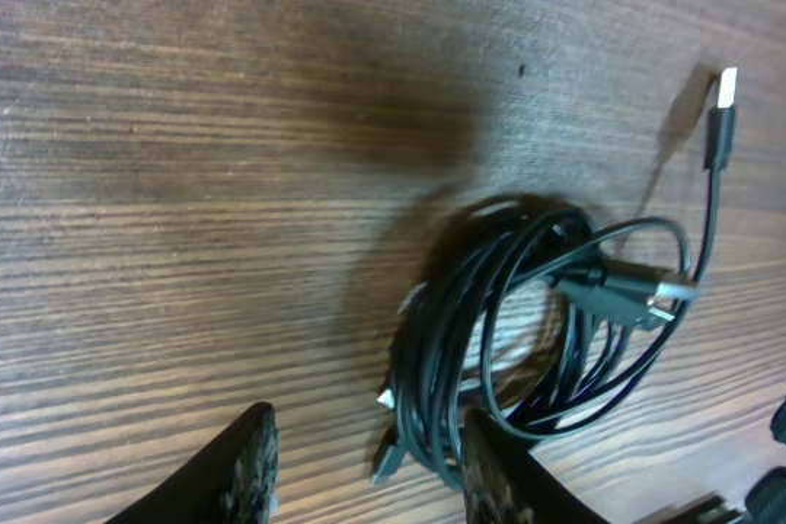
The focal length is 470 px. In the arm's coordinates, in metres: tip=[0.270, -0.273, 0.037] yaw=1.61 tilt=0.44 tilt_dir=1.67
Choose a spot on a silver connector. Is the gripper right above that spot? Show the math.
Silver connector: at (728, 77)
Where the gripper would land: (297, 314)
Gap right in the image ≈ 0.165 m
Gap up in the image ≈ 0.063 m
Image right, in the arm's axes = (cos(yaw), sin(yaw)) = (cos(1.61), sin(1.61)) = (-0.039, 0.999)
Image up, in the arm's axes = (-sin(yaw), cos(yaw)) = (-0.999, -0.039)
Move = gap right * image right + gap up * image up = 0.165 * (-0.039, 0.999) + 0.063 * (-0.999, -0.039) = (-0.069, 0.162) m
Target = tip + move = (0.270, -0.273) + (-0.069, 0.162) = (0.201, -0.111) m
Distance to move = sqrt((-0.069)^2 + 0.162^2) = 0.176 m
Lined up (within 0.02 m)? 0.176 >= 0.02, so no
